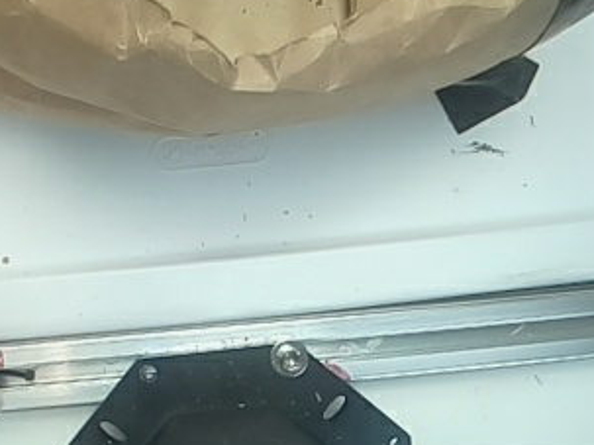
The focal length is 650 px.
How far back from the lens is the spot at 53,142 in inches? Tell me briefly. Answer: Close to 10.0 inches.
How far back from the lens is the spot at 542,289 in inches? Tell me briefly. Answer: Close to 11.4 inches.
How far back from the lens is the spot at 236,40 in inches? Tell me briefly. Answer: Close to 10.5 inches.
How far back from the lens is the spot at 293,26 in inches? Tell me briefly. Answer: Close to 10.7 inches.
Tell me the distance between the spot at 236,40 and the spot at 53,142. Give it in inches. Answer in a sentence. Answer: My estimate is 3.3 inches.
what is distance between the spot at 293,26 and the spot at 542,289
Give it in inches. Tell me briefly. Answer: About 5.8 inches apart.
